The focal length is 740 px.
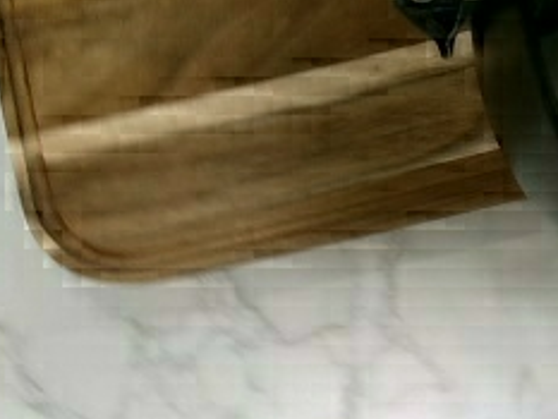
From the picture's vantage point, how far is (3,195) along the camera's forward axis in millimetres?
402

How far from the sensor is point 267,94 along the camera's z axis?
1.244 feet

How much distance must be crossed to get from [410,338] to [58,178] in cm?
19.6

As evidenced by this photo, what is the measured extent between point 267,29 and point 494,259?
167 mm

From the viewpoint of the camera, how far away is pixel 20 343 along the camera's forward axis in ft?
1.285

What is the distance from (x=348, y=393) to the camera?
1.214 feet

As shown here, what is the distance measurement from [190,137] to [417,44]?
0.126m

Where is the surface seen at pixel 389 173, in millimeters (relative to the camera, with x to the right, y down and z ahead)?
(55, -18, 368)

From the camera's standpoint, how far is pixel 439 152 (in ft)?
1.199

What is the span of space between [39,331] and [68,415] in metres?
0.045

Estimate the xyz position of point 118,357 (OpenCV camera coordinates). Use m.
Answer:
(-0.081, 0.075, 0.385)

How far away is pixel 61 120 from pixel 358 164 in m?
0.155

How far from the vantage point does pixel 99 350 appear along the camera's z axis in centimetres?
38.7

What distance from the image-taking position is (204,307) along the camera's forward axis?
0.383 meters

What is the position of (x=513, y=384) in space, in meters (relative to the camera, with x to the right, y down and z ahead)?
(0.116, 0.086, 0.362)

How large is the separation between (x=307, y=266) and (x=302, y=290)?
0.012 meters

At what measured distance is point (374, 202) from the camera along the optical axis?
36.7 cm

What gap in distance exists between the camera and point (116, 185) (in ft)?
1.255
